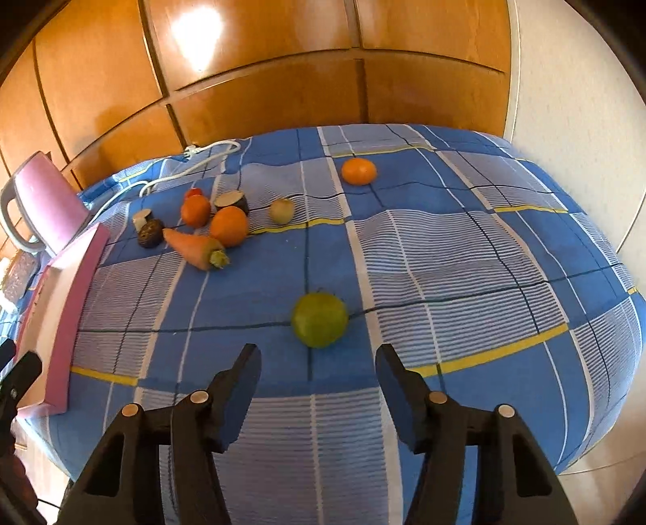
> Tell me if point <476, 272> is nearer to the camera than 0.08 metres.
No.
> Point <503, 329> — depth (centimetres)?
About 13.6 centimetres.
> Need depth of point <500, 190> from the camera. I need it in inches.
About 9.5 inches.
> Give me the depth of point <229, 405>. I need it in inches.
About 2.7 inches.
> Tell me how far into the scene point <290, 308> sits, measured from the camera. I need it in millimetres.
About 172 millimetres.
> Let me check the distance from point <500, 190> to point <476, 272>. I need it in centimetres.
About 17.3 centimetres.
